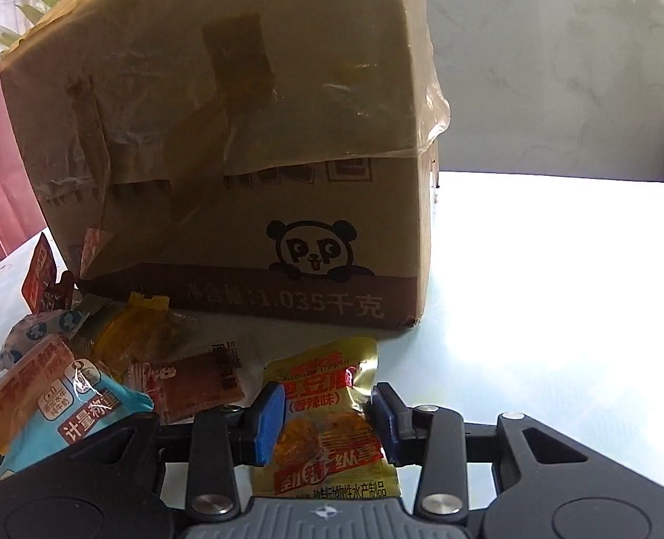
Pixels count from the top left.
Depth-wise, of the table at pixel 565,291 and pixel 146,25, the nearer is pixel 146,25.
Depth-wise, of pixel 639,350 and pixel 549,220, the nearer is pixel 639,350.
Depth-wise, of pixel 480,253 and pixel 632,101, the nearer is pixel 480,253.
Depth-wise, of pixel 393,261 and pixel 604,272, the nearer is pixel 393,261.
